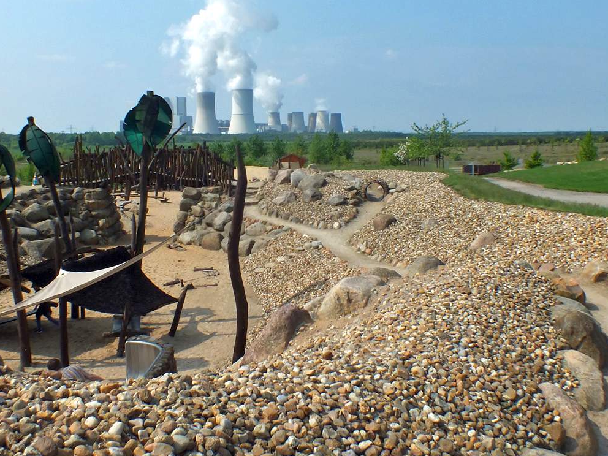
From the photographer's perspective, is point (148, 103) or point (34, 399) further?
point (148, 103)

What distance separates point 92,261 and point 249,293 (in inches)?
186

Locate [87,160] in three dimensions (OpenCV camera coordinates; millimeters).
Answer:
(-10196, -3204, 25700)

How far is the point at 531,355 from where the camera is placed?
6.74m

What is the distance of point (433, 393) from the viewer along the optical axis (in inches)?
216

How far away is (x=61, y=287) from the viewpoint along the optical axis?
24.7 ft

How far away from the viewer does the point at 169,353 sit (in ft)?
20.5

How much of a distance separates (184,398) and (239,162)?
3.92 meters

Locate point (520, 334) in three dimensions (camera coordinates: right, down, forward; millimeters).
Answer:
(2644, 1299, 7096)

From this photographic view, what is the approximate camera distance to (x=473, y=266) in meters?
9.96

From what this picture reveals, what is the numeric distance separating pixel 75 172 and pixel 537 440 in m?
24.1

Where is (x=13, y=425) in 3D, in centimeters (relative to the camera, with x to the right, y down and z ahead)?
(-187, 126, 359)

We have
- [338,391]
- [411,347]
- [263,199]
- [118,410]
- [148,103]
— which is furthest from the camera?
[263,199]

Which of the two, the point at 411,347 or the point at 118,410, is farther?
the point at 411,347

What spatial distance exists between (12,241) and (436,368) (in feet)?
19.5

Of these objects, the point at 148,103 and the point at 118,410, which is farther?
the point at 148,103

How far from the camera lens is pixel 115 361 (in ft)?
31.0

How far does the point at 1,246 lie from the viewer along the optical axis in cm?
1620

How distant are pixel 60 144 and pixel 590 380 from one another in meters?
69.0

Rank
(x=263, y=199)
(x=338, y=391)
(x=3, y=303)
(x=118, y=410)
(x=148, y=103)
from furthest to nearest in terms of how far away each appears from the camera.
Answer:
(x=263, y=199) → (x=3, y=303) → (x=148, y=103) → (x=338, y=391) → (x=118, y=410)

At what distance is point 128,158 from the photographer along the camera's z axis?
26.1 m

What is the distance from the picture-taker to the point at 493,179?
29680 millimetres

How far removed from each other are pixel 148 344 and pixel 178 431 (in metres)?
2.48
